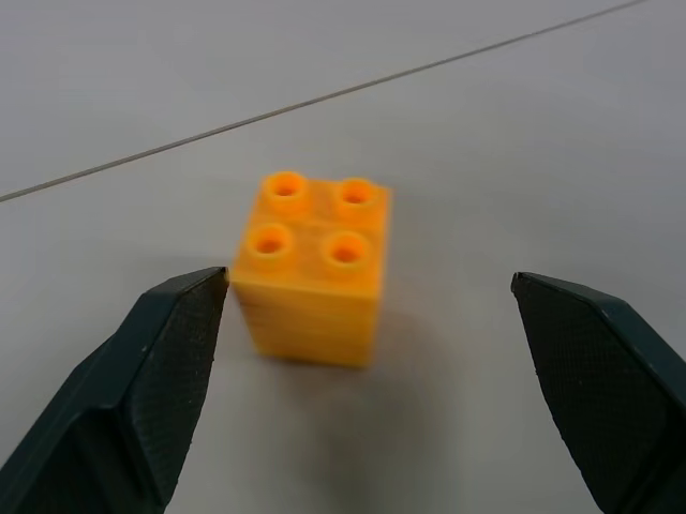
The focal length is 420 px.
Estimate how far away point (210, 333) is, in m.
0.09
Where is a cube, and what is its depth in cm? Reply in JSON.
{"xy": [316, 268], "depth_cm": 9.3}
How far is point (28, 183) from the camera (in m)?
0.15
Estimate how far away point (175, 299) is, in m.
0.07
